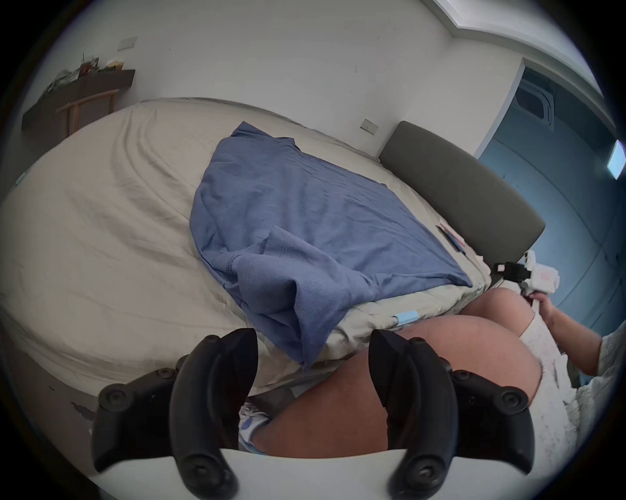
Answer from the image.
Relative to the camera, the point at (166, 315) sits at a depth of 4 inches.
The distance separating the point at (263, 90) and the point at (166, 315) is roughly 59 inches.
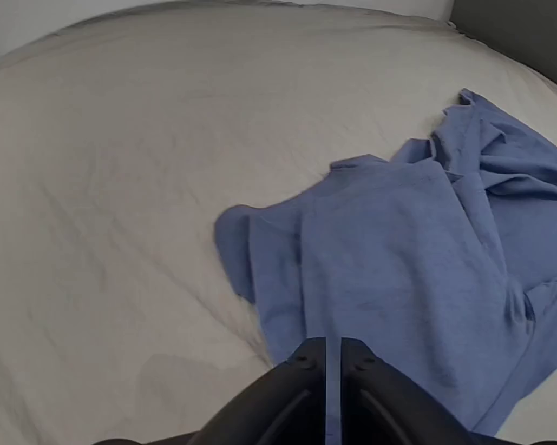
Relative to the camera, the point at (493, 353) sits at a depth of 6 inches.
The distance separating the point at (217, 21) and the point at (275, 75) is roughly 17 inches.
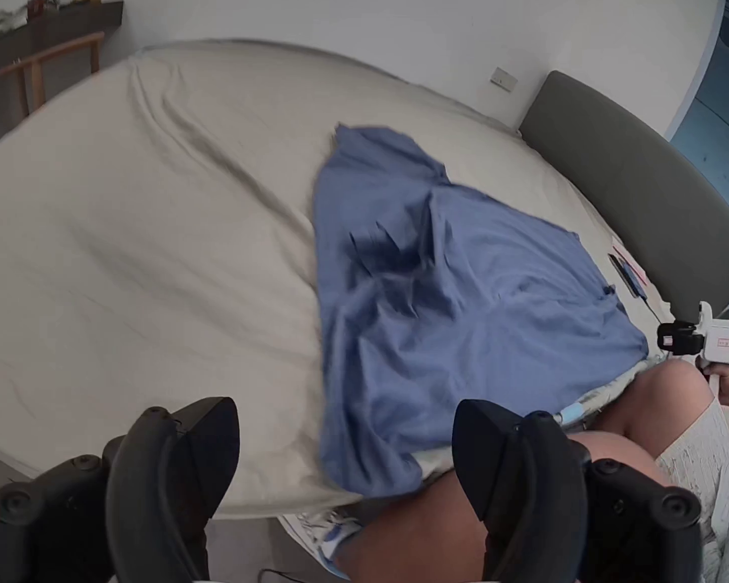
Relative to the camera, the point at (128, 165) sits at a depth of 10 inches.
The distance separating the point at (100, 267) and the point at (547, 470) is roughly 12 inches.
